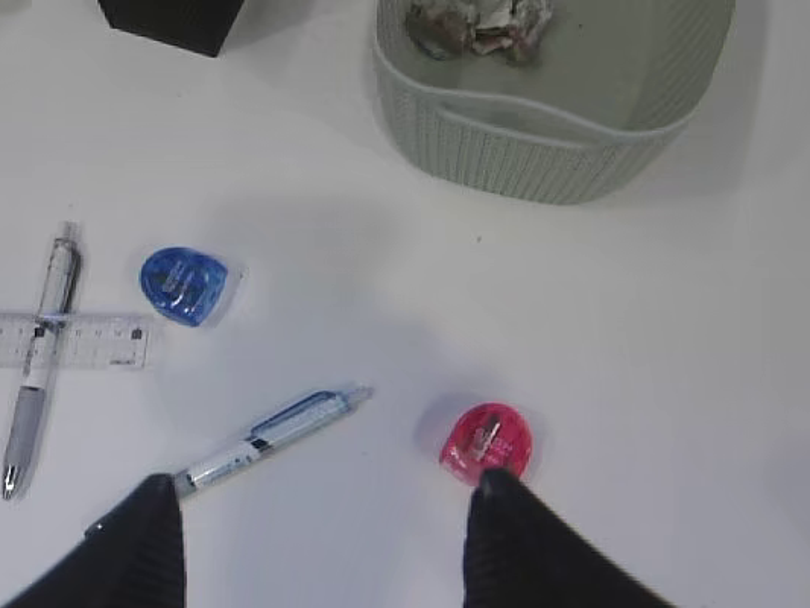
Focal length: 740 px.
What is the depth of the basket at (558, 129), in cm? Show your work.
Physical span ≈ 13.7 cm
Edges: (382, 102), (698, 102)
Apparent span = 698 − 382 = 316 px
Distance from the camera = focal length × physical span ÷ apparent span = 740 × 13.7 ÷ 316 = 32.1 cm
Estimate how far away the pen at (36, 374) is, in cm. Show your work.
Physical span ≈ 14.9 cm
Edges: (6, 499), (73, 226)
Apparent span = √((73 − 6)² + (499 − 226)²) = 281 px
Distance from the camera = focal length × physical span ÷ apparent span = 740 × 14.9 ÷ 281 = 39.2 cm
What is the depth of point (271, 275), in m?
0.397
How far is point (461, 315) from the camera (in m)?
0.384
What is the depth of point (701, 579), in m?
0.336
